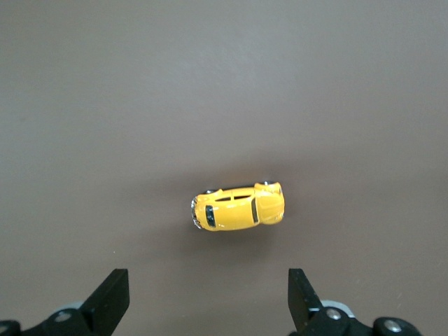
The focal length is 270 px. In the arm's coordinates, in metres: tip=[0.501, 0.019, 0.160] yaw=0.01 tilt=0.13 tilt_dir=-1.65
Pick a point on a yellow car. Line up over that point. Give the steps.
Yellow car: at (240, 208)
Going straight down, the gripper lands at: (218, 198)
Gap right in the image ≈ 0.025 m
Gap up in the image ≈ -0.009 m
Image right, in the arm's axes = (cos(yaw), sin(yaw)) = (cos(0.01), sin(0.01)) = (1.000, 0.010)
Image up, in the arm's axes = (-sin(yaw), cos(yaw)) = (-0.010, 1.000)
Move = gap right × image right + gap up × image up = 0.025 × (1.000, 0.010) + (-0.009) × (-0.010, 1.000) = (0.025, -0.009) m
New position = tip + move = (0.501, 0.019) + (0.025, -0.009) = (0.526, 0.010) m
Length of the move = √(0.025² + (-0.009)²) = 0.027 m
Lined up to begin with (within 0.02 m)? 0.027 ≥ 0.02, so no
